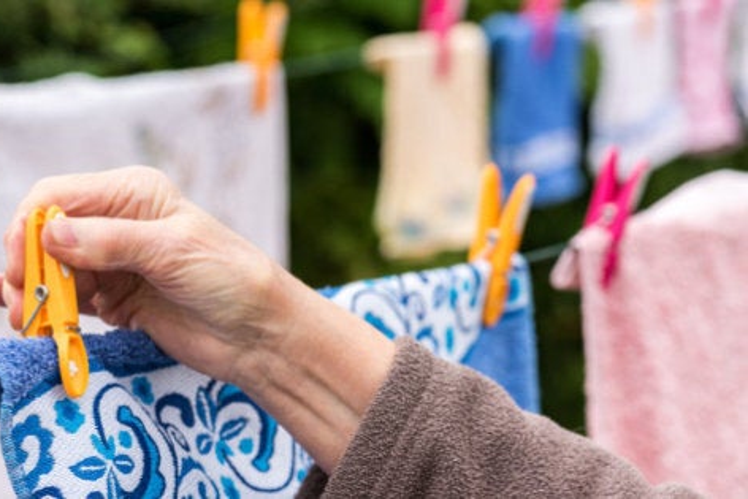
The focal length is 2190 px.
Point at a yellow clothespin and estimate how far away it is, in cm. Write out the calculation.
Location: (53, 303)
Opposite edges: (30, 213), (76, 396)
Size in pixels = sqrt((76 - 30)^2 + (396 - 213)^2) = 189 px
Physical size ≈ 7.6 cm
Depth = focal length * physical size / size in pixels = 2190 * 7.6 / 189 = 88.1 cm
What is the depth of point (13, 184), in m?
1.271
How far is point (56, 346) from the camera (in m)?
0.877
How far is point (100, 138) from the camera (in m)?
1.308
